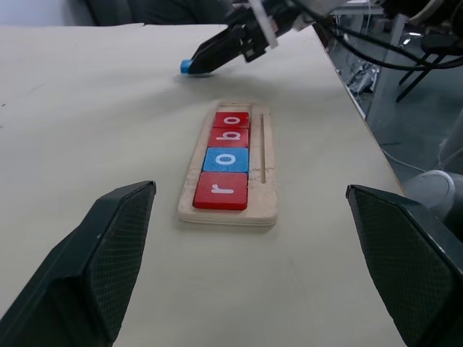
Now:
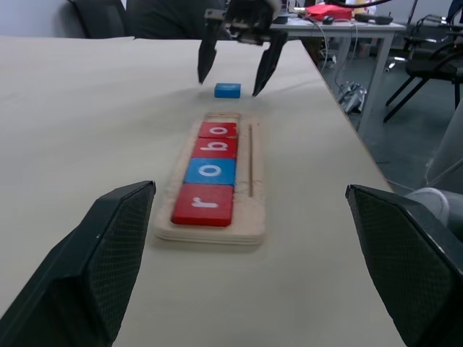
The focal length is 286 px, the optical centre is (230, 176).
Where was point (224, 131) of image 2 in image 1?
[237, 120]
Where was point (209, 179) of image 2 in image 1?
[225, 167]
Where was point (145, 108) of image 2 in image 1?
[159, 98]
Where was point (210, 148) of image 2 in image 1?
[224, 138]
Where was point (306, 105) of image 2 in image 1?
[315, 92]
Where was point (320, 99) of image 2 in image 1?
[330, 84]
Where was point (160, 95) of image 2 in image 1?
[173, 84]
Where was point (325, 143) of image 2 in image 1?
[334, 130]
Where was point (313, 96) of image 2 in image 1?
[323, 82]
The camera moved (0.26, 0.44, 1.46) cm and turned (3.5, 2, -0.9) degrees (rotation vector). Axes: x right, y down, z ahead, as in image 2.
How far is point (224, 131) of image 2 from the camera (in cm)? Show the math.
Match in image 1: (237, 120)
Lens distortion: small
Corrected for the turn = (237, 120) rotated by (-3.5, -2, 0.9) degrees = (228, 138)
Parallax in y = 138 - 131 = 7 px, too small to triangulate
Depth ≈ 24.9 cm
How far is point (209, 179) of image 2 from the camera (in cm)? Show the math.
Match in image 1: (225, 167)
Lens distortion: small
Corrected for the turn = (225, 167) rotated by (-3.5, -2, 0.9) degrees = (215, 184)
Parallax in x = 215 - 209 = 6 px, too small to triangulate
Depth ≈ 18.8 cm
